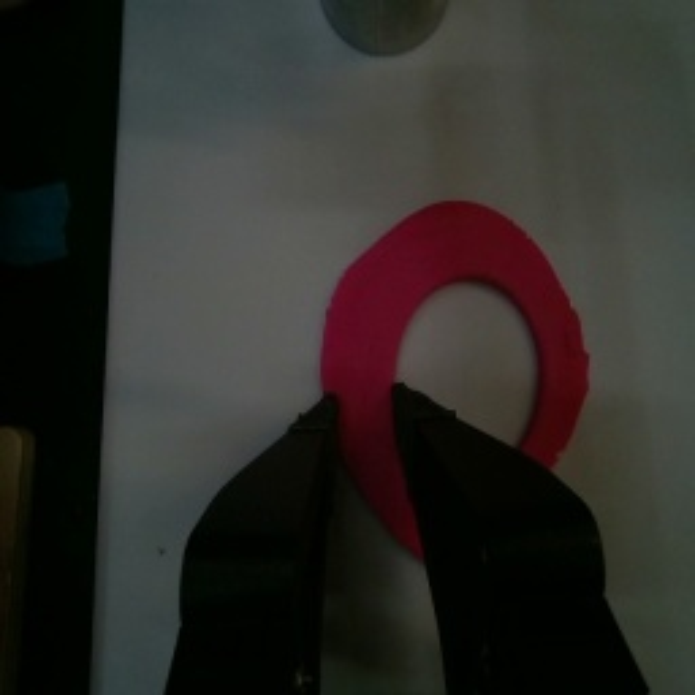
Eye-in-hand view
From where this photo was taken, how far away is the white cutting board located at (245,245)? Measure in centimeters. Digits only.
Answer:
15.6
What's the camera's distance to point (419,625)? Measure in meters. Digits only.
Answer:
0.139
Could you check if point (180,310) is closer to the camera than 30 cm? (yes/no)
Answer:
yes
